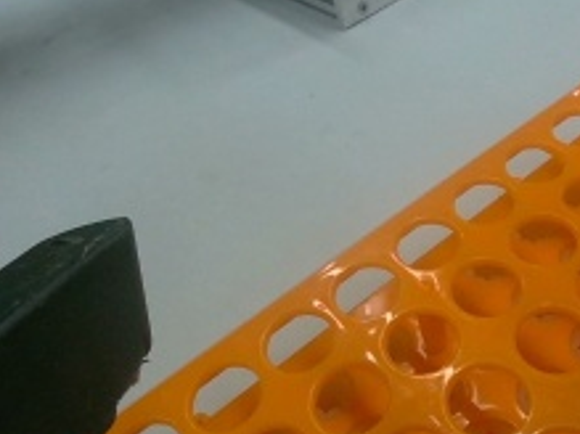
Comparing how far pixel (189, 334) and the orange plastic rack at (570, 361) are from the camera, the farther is pixel (189, 334).
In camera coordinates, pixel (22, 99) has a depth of thirty-nine centimetres.
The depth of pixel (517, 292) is fourteen centimetres.
